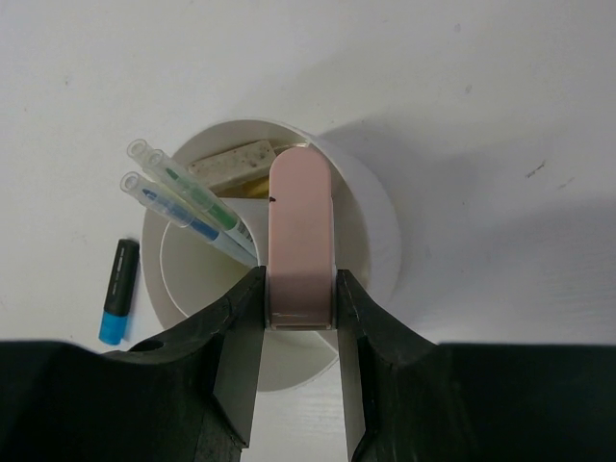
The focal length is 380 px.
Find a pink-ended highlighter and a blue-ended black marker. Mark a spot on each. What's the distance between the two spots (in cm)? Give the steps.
Pink-ended highlighter: at (300, 262), depth ≈ 13.1 cm
Blue-ended black marker: at (118, 298), depth ≈ 36.2 cm
Difference across the image ≈ 19.4 cm
Depth difference = 36.2 - 13.1 = 23.1 cm
Straight-line distance = √(difference across the image² + depth difference²) = √(19.4² + 23.1²) = 30.2 cm
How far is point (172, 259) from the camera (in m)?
0.20
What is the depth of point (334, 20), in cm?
27.1
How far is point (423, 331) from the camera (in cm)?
25.4
